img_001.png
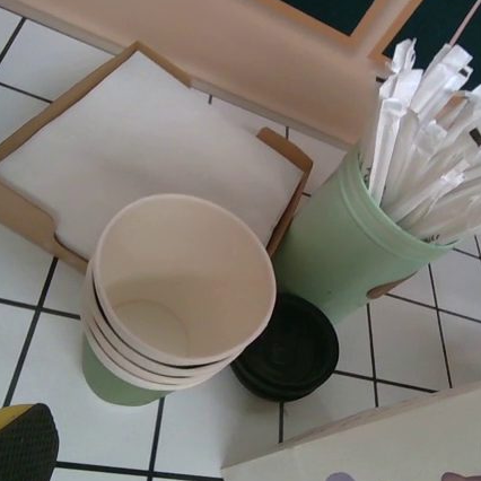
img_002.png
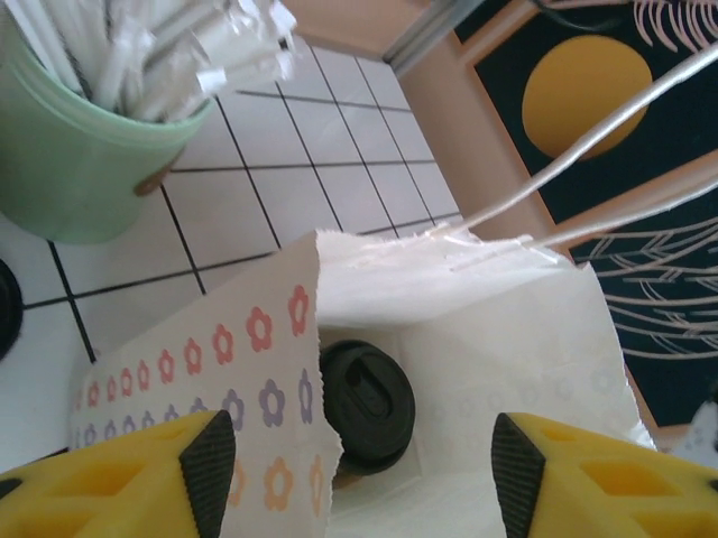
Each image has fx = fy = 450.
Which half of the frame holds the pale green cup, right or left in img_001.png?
Right.
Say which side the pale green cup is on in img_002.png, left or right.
Left.
